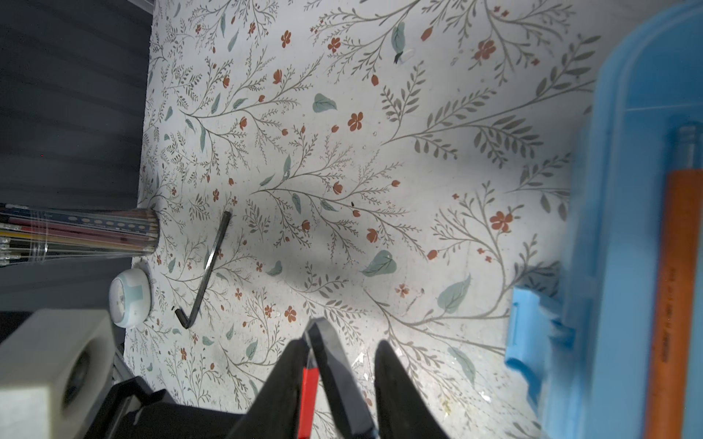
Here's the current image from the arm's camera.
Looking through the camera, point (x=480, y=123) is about 6.9 inches away.
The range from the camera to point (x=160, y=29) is 18.4 inches.
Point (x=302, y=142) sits 10.5 inches from the camera.
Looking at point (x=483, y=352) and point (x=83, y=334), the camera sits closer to point (x=83, y=334).
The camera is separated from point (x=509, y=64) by 6.5 inches.
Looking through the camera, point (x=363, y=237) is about 8.8 inches away.
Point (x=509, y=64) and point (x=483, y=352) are 7.3 inches apart.
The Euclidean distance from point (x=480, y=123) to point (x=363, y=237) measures 4.8 inches.
